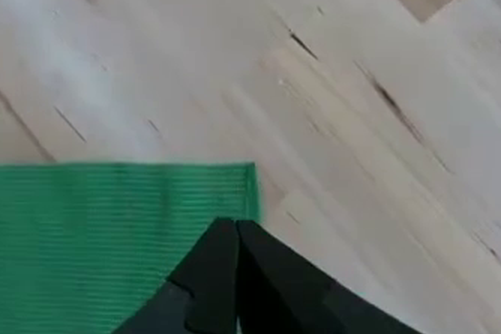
For the next grasp on the flat strip at 35,261, shift left or shift right? Answer: left
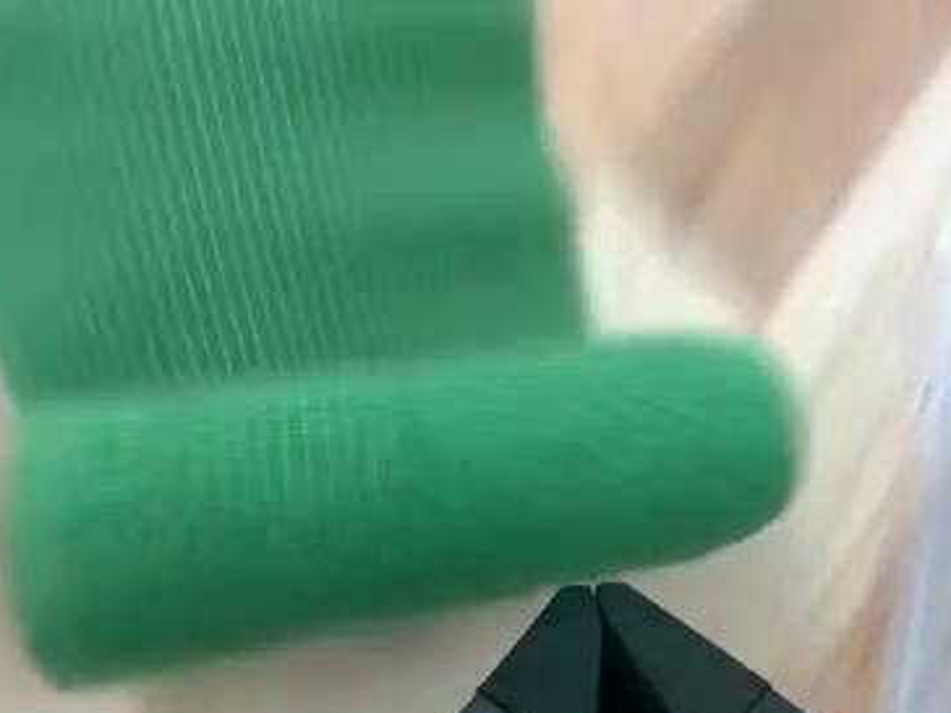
For the next grasp on the flat strip at 228,181, shift left or shift right? Answer: left
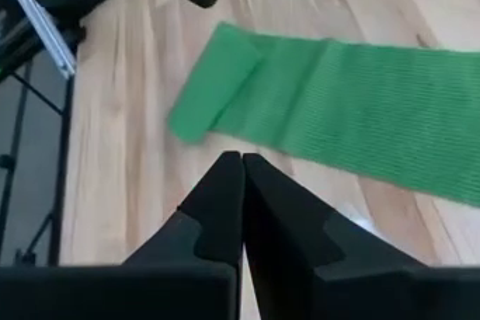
For the next grasp on the strip at 417,125, shift left or shift right? Answer: right
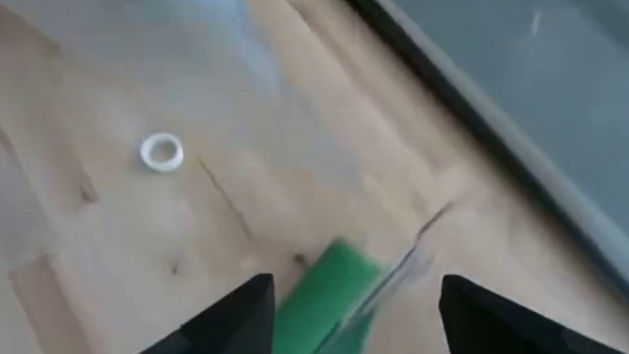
For the next grasp on the roll at 320,315, shift left or shift right? Answer: left
